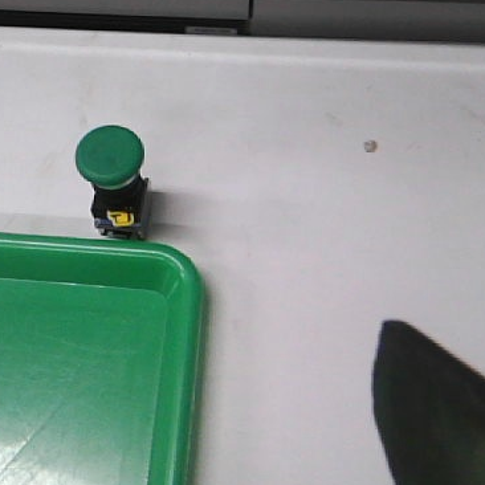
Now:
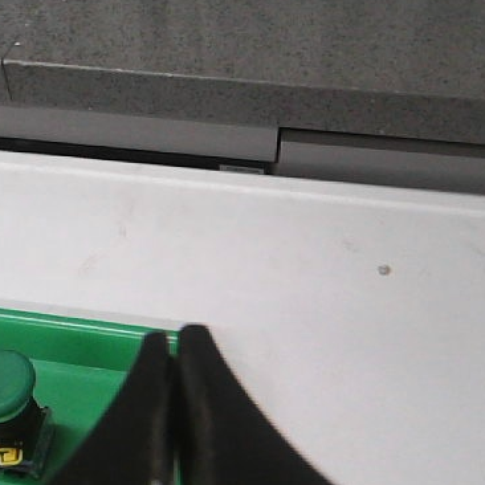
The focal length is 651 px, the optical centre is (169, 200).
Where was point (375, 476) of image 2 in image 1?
[356, 375]
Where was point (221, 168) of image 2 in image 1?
[189, 31]
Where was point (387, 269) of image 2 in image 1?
[374, 145]
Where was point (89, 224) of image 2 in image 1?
[44, 113]
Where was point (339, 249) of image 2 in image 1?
[321, 124]
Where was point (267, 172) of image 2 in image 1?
[240, 33]
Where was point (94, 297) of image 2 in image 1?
[58, 201]
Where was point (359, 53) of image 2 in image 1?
out of view
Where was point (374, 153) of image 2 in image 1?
[360, 4]
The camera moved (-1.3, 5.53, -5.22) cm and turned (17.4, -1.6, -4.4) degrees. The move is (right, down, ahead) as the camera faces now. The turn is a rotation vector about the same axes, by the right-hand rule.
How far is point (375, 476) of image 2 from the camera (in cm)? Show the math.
Match in image 1: (356, 375)
Lens distortion: small
Corrected for the turn = (356, 375) rotated by (-17.4, 1.6, 4.4) degrees = (381, 635)
Shift in y = 635 - 476 = 159 px
Pixels from centre = 635 - 200 = 435 px
Depth = (focal length * move down - pixels from centre * move ahead) / shift = (651 * 5.53 - 435 * (-5.22)) / 159 = (3600.03 - (-2270.7)) / 159 = 5870.73 / 159 = 36.9 cm
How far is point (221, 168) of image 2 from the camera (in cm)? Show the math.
Match in image 1: (189, 31)
Lens distortion: small
Corrected for the turn = (189, 31) rotated by (-17.4, 1.6, 4.4) degrees = (211, 235)
Shift in y = 235 - 168 = 67 px
Pixels from centre = 235 - 200 = 35 px
Depth = (focal length * move down - pixels from centre * move ahead) / shift = (651 * 5.53 - 35 * (-5.22)) / 67 = (3600.03 - (-182.7)) / 67 = 3782.73 / 67 = 56.5 cm
